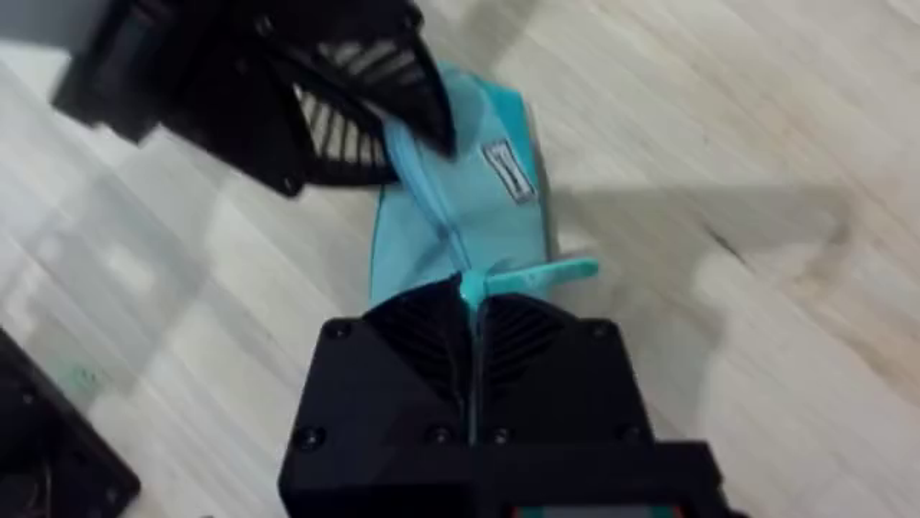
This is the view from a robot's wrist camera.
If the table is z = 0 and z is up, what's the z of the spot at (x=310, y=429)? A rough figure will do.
22 cm.

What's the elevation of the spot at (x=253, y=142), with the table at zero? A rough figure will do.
13 cm.

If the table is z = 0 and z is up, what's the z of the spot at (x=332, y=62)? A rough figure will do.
13 cm.

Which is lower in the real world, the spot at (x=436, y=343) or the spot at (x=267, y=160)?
The spot at (x=267, y=160).

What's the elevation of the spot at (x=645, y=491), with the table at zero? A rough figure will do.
23 cm.

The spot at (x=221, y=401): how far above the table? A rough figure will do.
0 cm.

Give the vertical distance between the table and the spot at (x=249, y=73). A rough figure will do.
14 cm.

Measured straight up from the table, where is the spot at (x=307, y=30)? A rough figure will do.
14 cm.

